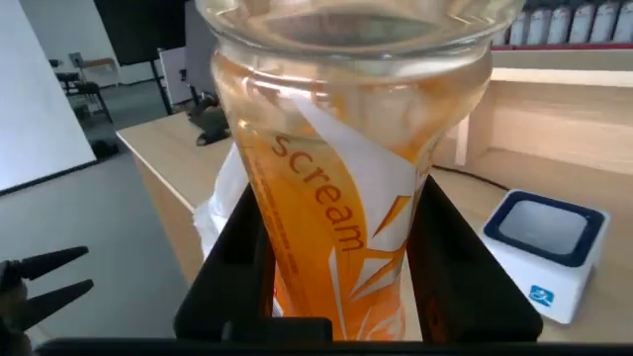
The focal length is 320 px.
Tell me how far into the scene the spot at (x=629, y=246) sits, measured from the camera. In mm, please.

375 mm

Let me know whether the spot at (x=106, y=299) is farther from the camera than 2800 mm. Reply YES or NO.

NO

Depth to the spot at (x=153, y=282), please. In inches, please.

75.7 in

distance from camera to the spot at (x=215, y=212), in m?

0.465 m

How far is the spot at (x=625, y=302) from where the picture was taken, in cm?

32.0 cm

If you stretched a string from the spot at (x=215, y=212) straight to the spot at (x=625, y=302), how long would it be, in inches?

18.9 in

